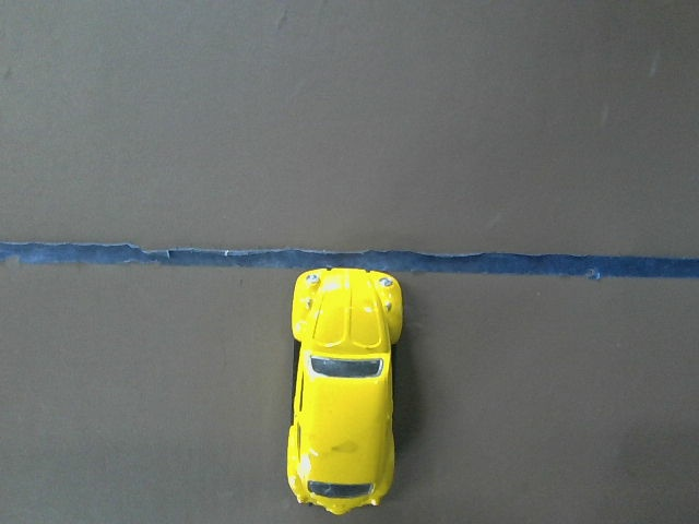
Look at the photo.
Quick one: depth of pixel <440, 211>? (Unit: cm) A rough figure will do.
23
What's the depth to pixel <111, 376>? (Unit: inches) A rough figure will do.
9
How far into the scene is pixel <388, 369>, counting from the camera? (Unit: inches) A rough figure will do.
8
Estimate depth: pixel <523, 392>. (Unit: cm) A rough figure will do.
24
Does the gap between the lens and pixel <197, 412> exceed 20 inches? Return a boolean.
false
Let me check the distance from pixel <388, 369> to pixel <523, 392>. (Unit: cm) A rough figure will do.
8
